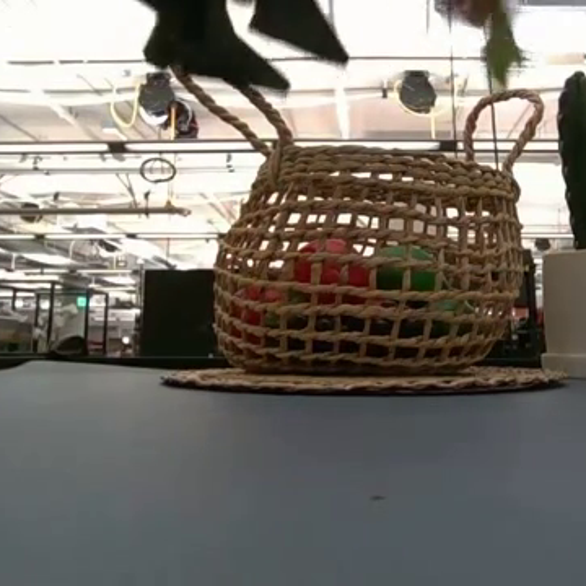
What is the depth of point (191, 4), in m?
0.304
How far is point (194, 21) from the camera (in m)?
0.343
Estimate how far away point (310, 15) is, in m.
0.316
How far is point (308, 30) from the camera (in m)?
0.315
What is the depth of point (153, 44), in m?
0.376
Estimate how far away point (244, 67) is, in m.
0.394
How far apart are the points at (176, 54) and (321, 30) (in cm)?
12.0
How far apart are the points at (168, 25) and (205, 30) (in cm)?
5.1
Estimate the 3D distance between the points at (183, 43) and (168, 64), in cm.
2.2
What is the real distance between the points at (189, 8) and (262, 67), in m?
0.095
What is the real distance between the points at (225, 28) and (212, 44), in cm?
1.6
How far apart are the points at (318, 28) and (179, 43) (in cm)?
11.5
